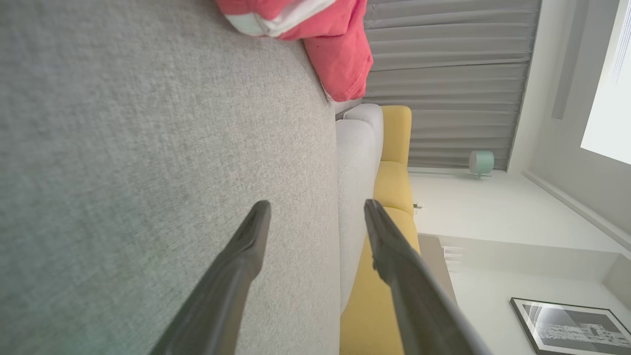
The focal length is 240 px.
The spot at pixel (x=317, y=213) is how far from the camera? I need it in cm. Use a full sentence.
The spot at pixel (x=317, y=213) is at a depth of 27cm.
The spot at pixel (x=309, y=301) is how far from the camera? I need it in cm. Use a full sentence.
The spot at pixel (x=309, y=301) is at a depth of 26cm.
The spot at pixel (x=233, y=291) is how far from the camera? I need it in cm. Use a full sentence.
The spot at pixel (x=233, y=291) is at a depth of 7cm.
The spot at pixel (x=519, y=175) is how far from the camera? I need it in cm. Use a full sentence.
The spot at pixel (x=519, y=175) is at a depth of 310cm.
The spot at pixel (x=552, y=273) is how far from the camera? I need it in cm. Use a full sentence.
The spot at pixel (x=552, y=273) is at a depth of 180cm.
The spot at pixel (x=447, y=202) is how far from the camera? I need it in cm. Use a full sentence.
The spot at pixel (x=447, y=202) is at a depth of 250cm.
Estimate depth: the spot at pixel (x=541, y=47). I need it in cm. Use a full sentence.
The estimated depth of the spot at pixel (x=541, y=47) from the camera is 266cm.
